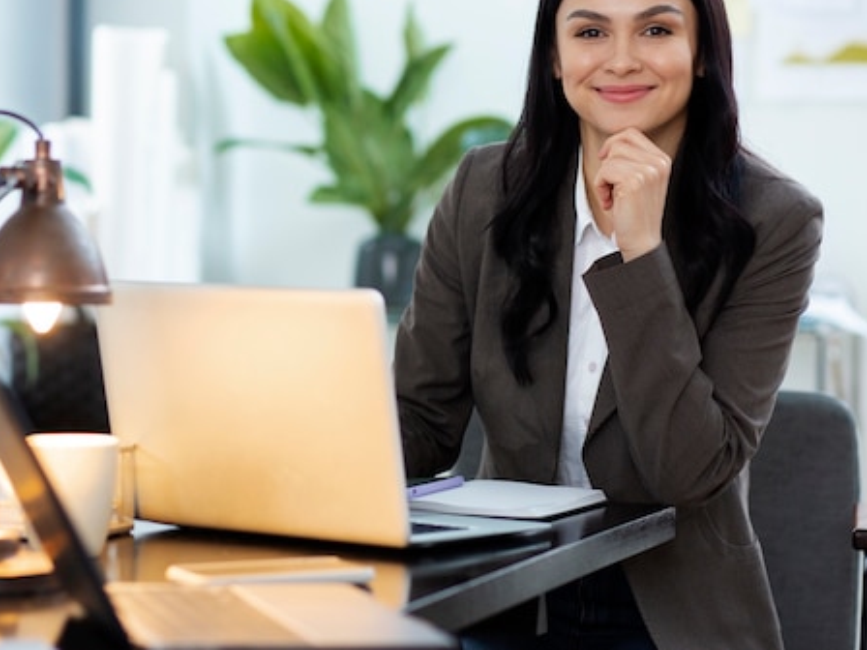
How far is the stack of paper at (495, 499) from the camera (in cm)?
247.2
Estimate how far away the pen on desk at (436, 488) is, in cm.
252.3
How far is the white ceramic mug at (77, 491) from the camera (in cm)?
226.3
